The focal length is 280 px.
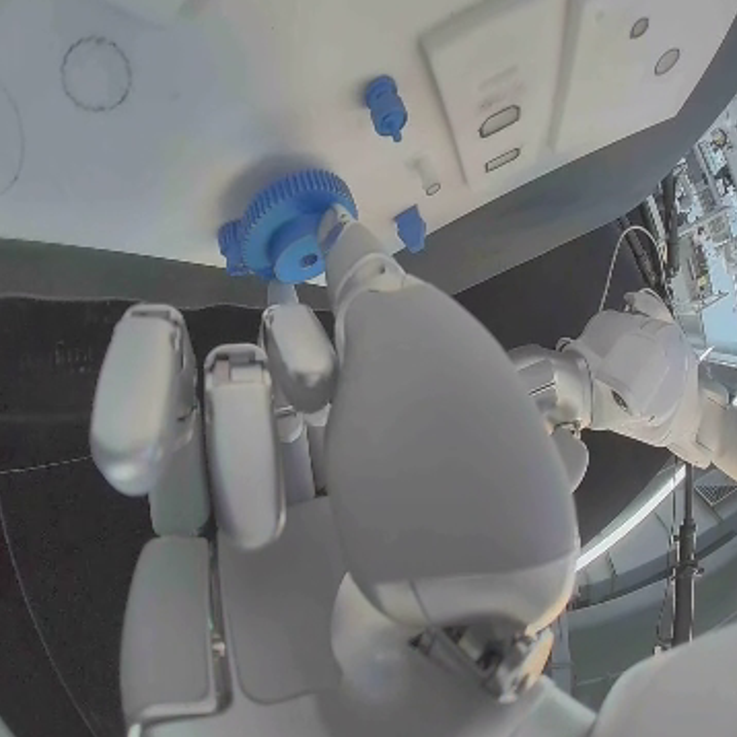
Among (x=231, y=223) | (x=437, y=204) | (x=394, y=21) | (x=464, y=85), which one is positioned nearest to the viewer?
(x=394, y=21)

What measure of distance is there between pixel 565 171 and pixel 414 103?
0.191m

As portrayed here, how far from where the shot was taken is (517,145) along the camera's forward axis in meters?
0.132

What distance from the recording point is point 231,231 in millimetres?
134

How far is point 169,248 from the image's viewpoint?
0.133 m

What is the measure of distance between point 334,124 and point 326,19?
0.144 feet

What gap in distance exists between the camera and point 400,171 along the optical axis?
0.148m

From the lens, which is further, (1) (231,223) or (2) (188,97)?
(1) (231,223)

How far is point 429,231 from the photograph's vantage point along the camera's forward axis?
245mm

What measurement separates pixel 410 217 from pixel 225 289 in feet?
0.527

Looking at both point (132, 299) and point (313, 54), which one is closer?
point (313, 54)

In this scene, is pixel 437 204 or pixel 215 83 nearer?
pixel 215 83

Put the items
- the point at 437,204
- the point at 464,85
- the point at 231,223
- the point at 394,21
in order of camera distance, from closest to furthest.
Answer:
1. the point at 394,21
2. the point at 464,85
3. the point at 231,223
4. the point at 437,204

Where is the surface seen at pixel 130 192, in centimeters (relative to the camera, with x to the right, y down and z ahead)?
(-10.5, -5.9, 8.4)

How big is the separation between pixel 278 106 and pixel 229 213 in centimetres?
6.4

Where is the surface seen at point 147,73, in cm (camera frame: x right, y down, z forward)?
(-6.8, -7.0, 4.7)

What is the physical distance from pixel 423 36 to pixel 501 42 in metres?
0.032

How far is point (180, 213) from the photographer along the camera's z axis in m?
0.112

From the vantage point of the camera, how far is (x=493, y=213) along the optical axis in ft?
0.807

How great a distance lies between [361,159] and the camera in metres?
0.128

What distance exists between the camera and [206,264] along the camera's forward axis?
0.551 feet

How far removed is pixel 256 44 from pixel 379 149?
0.263ft

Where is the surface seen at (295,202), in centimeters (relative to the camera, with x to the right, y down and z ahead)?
(-3.4, -6.0, 11.5)
